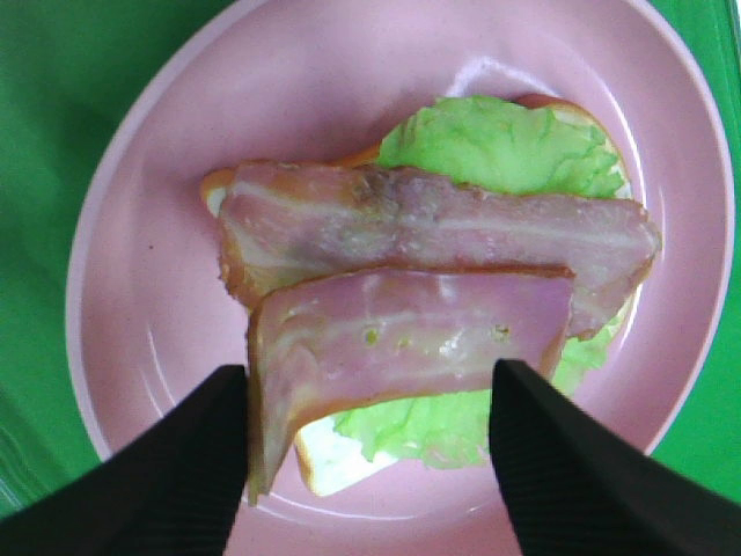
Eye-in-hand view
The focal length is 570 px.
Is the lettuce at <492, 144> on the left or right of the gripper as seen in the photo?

right

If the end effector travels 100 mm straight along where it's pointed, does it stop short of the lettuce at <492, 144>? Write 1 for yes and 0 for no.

0

